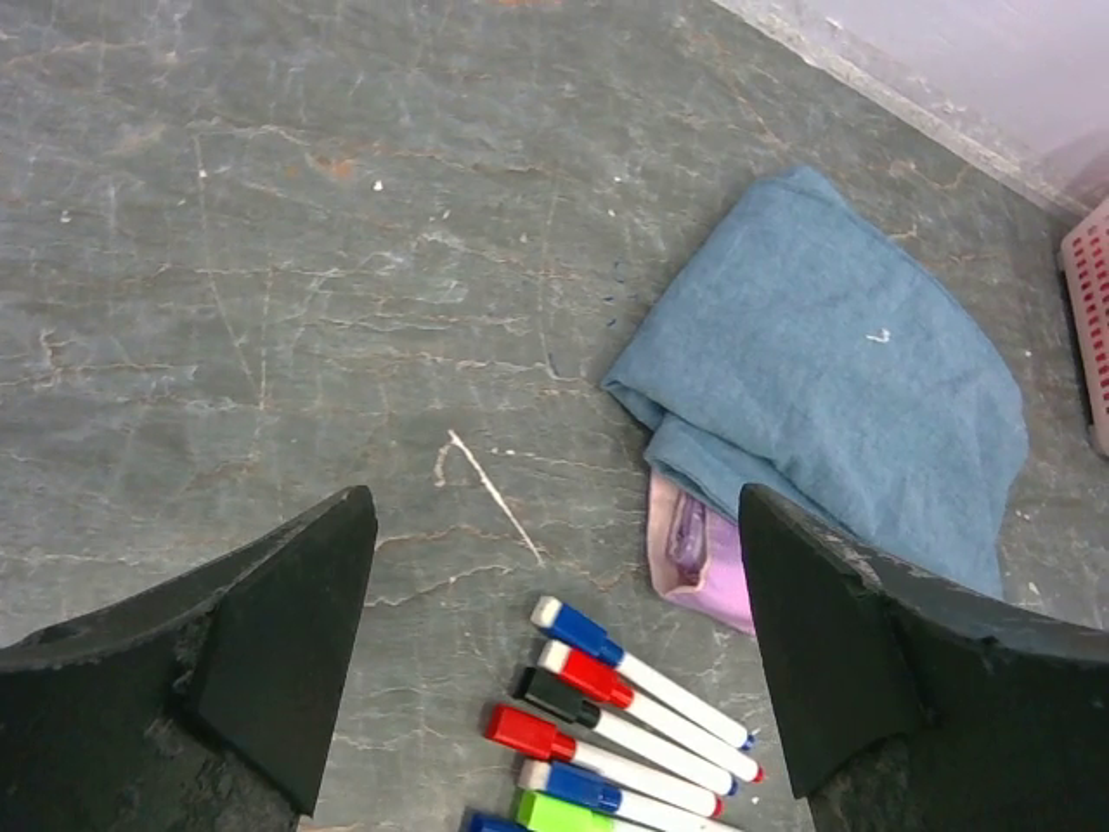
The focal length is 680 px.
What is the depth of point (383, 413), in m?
0.280
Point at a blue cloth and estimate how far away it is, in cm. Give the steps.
Position in the image: (806, 364)
Edge pixels: (679, 273), (997, 534)
Size in pixels = √((997 − 679)² + (534 − 273)²) = 411 px
Real size ≈ 21.2 cm
Depth = focal length × real size ÷ size in pixels = 680 × 21.2 ÷ 411 = 35.1 cm
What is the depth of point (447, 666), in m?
0.258
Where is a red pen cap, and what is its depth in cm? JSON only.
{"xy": [529, 735], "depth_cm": 25.0}
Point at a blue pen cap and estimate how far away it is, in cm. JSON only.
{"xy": [572, 784], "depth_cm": 24.9}
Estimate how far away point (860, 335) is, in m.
0.342
